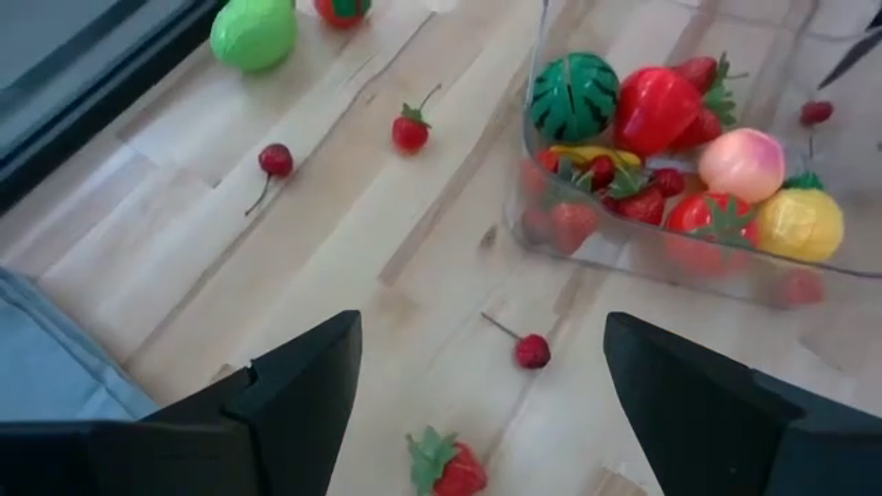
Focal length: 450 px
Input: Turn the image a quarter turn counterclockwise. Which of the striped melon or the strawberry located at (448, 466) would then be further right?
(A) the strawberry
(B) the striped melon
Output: (A)
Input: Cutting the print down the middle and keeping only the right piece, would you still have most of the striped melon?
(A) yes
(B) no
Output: (A)
